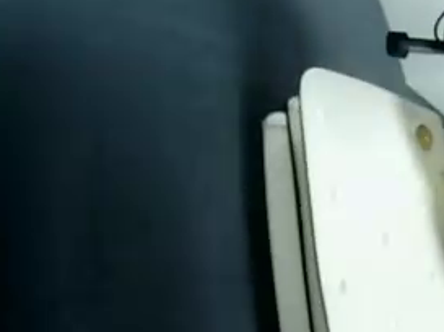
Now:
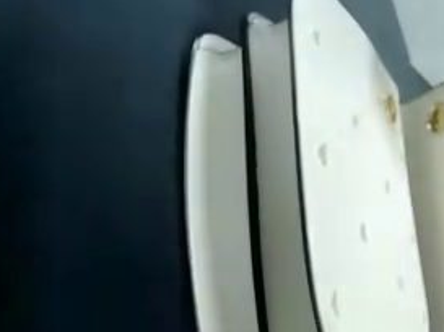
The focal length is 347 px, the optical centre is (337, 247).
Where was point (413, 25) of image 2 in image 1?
hidden
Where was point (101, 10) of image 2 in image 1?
[129, 81]
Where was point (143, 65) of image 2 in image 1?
[169, 126]
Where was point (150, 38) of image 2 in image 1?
[171, 101]
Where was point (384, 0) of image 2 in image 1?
[379, 25]
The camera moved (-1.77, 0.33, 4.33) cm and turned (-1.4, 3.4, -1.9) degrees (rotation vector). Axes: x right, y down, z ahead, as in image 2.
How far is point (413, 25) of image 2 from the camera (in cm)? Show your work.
In image 1: hidden, so can't triangulate
Depth ≈ 40.7 cm
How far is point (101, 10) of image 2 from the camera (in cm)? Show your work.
In image 1: (129, 81)
Lens distortion: too large to triangulate
Depth ≈ 9.4 cm
